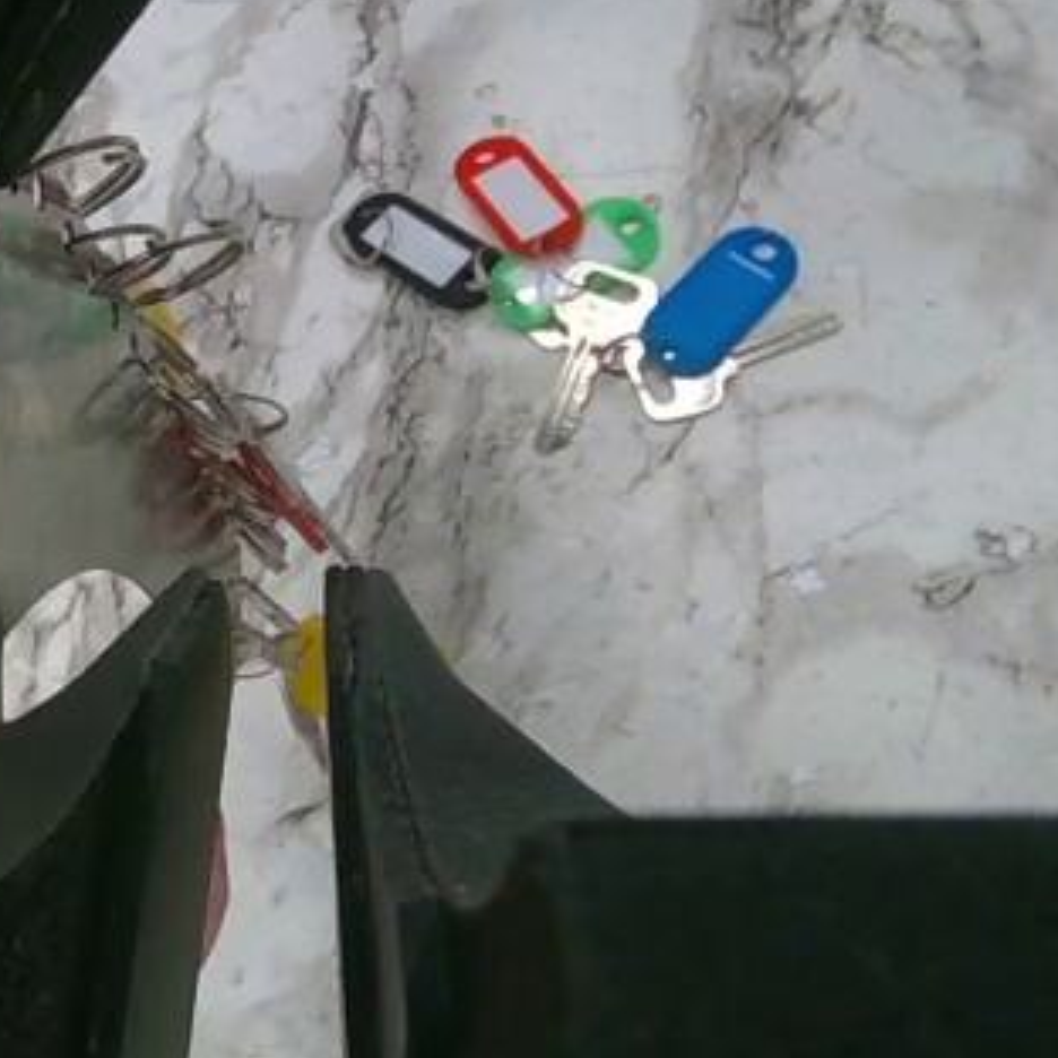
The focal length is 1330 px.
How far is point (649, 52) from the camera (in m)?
0.376
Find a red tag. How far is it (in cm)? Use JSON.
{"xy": [520, 194], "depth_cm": 35.8}
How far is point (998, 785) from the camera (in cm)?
27.3
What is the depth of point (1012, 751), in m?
0.275
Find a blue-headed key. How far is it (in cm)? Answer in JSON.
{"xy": [740, 279], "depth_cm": 33.3}
